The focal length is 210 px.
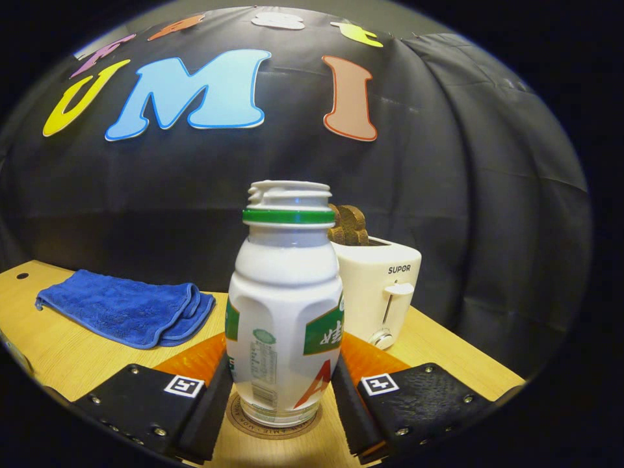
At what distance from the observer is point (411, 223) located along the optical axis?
489mm

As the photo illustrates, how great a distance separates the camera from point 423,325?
0.316 meters

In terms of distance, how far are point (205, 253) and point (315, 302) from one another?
0.354 m

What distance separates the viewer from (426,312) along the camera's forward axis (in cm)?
49.2

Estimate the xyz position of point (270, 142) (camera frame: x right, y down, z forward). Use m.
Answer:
(-0.074, -0.199, 0.355)

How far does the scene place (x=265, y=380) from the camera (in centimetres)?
7.7

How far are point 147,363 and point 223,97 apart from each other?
20.59 inches

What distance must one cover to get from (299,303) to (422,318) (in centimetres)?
39.3

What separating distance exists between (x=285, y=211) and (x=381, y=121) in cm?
51.3

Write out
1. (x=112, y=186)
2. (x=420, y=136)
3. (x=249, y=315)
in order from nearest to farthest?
(x=249, y=315) < (x=112, y=186) < (x=420, y=136)

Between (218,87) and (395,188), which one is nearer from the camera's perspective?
(218,87)

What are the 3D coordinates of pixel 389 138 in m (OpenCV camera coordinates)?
(0.203, -0.269, 0.447)

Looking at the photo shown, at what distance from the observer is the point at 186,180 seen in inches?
12.58

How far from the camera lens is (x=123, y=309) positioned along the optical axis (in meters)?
0.188

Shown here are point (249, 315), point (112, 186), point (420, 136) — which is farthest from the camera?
point (420, 136)

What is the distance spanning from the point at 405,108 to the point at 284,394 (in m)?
0.695

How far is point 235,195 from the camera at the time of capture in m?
0.357

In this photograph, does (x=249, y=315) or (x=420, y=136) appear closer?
(x=249, y=315)

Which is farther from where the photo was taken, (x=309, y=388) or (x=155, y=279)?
(x=155, y=279)

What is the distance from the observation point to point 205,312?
0.290 metres

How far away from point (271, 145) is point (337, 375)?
15.69 inches

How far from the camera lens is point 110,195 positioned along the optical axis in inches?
10.52

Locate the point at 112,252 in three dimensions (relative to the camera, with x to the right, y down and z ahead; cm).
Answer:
(-43.7, 4.5, 29.4)
